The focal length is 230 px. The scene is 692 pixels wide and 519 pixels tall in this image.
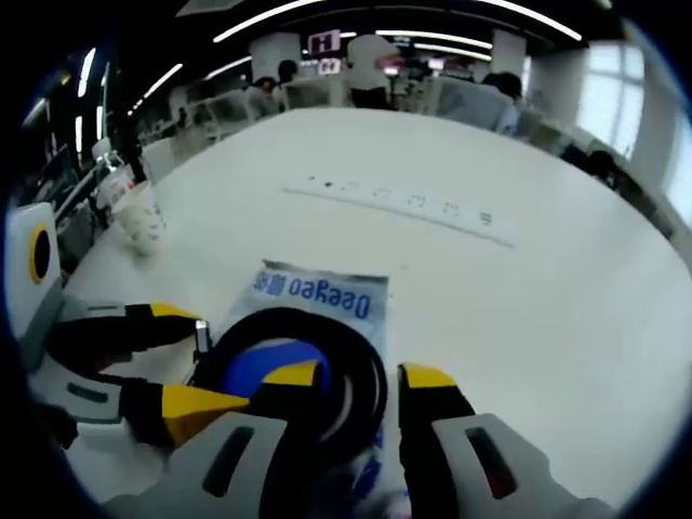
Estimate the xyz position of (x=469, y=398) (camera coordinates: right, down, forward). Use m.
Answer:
(0.070, 0.084, 0.112)

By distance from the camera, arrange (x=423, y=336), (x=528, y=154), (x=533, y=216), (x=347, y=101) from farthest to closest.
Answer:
1. (x=347, y=101)
2. (x=528, y=154)
3. (x=533, y=216)
4. (x=423, y=336)

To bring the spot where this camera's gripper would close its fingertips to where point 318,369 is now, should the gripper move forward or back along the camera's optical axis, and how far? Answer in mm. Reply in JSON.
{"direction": "back", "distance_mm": 21}

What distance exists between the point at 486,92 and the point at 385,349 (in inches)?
53.29

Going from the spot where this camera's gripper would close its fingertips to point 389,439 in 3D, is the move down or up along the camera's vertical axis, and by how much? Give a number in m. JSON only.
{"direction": "down", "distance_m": 0.044}

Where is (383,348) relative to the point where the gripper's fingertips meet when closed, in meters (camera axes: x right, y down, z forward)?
(0.005, -0.001, 0.010)

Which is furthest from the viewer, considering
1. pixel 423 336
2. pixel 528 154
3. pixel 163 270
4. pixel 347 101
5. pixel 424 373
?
pixel 347 101

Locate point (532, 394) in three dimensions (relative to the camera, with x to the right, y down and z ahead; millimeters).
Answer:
(122, 91, 104)

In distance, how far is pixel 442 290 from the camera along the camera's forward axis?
6.67 inches

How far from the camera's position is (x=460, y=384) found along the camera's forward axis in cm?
11.9

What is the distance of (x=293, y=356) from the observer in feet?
0.42

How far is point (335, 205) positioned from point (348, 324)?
0.15m

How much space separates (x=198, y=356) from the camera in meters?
0.11

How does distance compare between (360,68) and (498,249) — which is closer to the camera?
(498,249)

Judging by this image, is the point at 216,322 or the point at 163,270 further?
the point at 163,270

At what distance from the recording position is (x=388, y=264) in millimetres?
189

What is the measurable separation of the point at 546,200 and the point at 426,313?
0.32 meters

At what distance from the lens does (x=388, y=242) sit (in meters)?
0.21

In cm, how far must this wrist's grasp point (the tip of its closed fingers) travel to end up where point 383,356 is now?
1.0

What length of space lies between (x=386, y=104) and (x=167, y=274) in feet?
8.90

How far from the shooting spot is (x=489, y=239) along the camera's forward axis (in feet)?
0.68

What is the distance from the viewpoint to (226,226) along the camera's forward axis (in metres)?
0.23

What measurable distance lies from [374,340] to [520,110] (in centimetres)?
172.2

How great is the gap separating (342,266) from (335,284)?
0.04 metres

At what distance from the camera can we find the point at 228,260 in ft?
0.65

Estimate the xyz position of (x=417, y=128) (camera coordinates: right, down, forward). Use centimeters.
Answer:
(15.3, -34.1, 49.0)

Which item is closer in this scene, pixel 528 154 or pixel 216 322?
pixel 216 322
